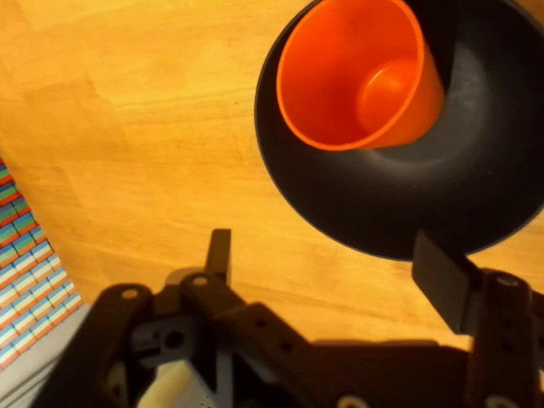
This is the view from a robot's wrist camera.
How far back from pixel <535, 302> is pixel <220, 147> along the optical axis?
A: 436 millimeters
B: 274 millimeters
Answer: B: 274 millimeters
How far back from pixel <232, 383> is pixel <294, 186> along the optical axis?
A: 587 millimeters
B: 115 millimeters
C: 198 millimeters
D: 341 millimeters
Answer: C: 198 millimeters
How far back from the cup at <355, 79> is pixel <160, 249> along the optical axis?
A: 261 millimeters
B: 84 millimeters
C: 148 millimeters
Answer: A: 261 millimeters
How far back from pixel <288, 279> is pixel <173, 255> along the optical axis?
A: 147 millimeters
B: 83 millimeters
C: 47 millimeters
Answer: B: 83 millimeters
